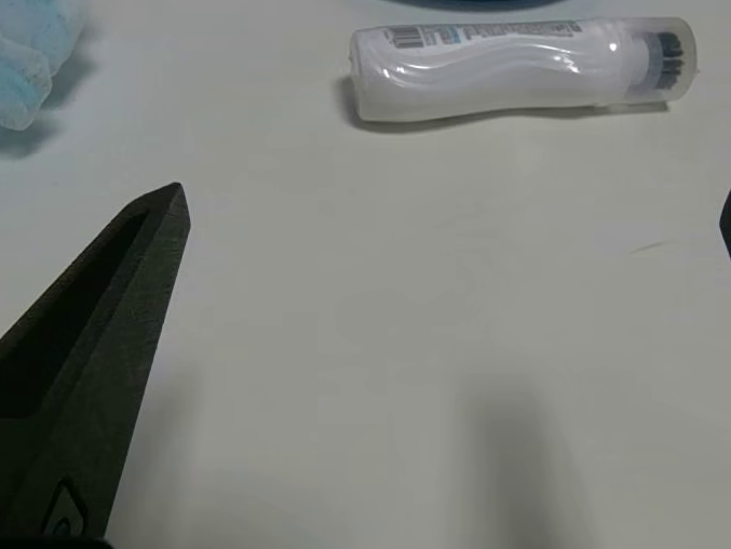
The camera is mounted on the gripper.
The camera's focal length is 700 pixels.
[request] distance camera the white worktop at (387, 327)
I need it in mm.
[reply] Around 233 mm.
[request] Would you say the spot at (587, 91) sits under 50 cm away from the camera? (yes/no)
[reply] Yes.
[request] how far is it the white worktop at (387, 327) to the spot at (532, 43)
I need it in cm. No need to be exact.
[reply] Around 15 cm.
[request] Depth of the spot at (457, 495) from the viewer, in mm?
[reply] Around 194 mm.
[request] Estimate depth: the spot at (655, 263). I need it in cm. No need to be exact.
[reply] Around 26 cm.
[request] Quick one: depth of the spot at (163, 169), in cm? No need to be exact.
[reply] Around 29 cm.
